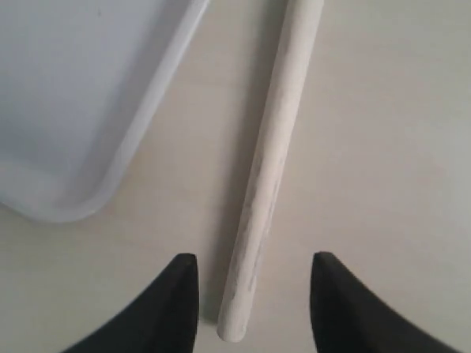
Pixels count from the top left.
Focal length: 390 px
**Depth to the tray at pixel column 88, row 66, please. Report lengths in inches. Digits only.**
6.6

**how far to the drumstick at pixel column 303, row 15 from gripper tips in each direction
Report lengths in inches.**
0.8 right, 3.1 up, 2.8 forward

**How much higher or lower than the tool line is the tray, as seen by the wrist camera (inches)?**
2.3 up

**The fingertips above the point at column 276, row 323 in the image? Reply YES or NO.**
YES

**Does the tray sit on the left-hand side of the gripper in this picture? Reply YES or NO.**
YES

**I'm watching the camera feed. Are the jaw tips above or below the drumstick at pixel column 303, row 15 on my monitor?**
below

